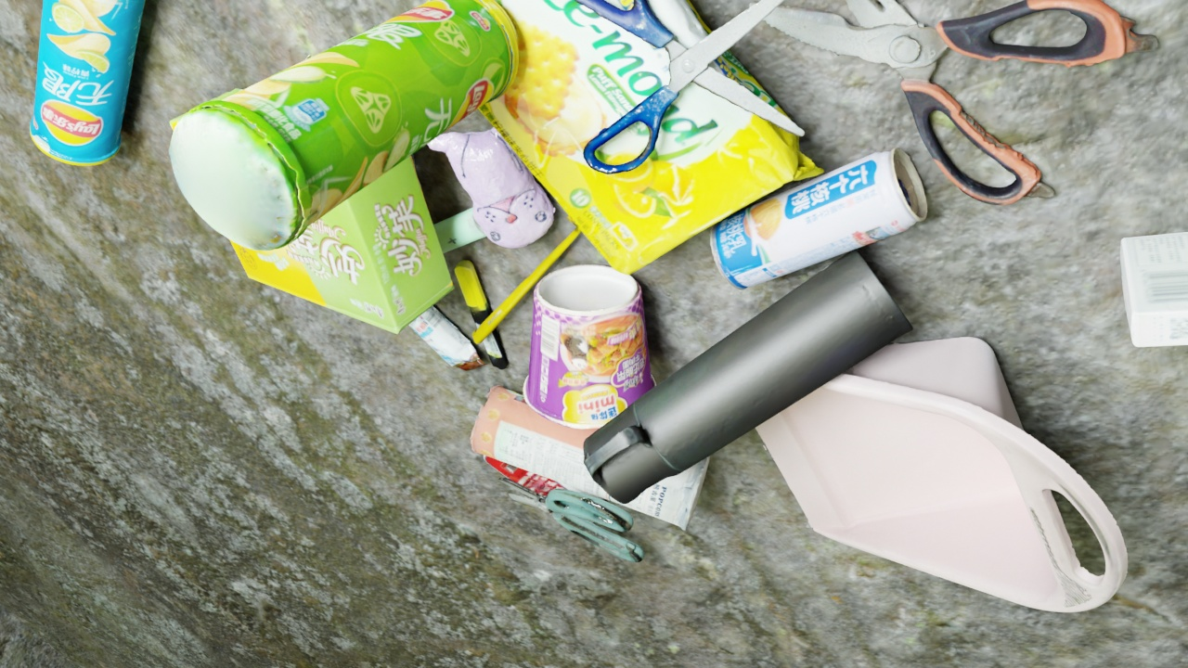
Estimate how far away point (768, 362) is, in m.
0.57
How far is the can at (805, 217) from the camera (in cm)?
57.0
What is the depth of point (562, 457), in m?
0.76
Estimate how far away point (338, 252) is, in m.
0.65
